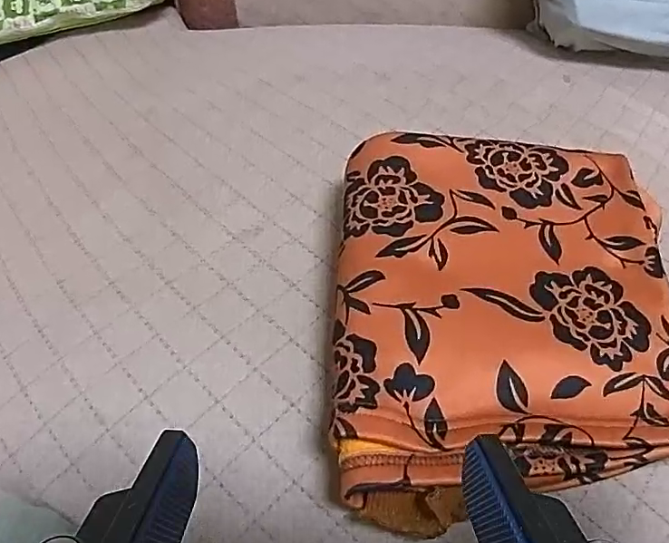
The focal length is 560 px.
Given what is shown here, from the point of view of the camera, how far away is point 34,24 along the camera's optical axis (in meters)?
0.68

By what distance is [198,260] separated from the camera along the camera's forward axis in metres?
0.43

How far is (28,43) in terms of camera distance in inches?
28.84

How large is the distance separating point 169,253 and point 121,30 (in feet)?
1.66

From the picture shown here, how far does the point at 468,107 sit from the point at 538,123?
0.255ft

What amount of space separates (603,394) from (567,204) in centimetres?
15.0

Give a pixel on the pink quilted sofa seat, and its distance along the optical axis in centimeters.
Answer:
[62, 263], 43.7 centimeters

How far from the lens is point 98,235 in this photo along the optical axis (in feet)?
1.50

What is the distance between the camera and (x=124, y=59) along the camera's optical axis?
694 millimetres

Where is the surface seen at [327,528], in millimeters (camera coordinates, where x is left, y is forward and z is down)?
(4, 294, 145)

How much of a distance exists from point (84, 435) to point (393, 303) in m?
0.22

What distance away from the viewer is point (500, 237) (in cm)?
36.7

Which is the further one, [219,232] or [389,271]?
[219,232]

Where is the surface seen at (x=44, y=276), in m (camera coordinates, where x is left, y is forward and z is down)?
(0.243, 0.427, 0.001)

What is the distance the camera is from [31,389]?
1.155ft

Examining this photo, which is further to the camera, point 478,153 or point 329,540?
point 478,153

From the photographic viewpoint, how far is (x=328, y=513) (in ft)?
0.98

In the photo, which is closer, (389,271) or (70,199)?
(389,271)
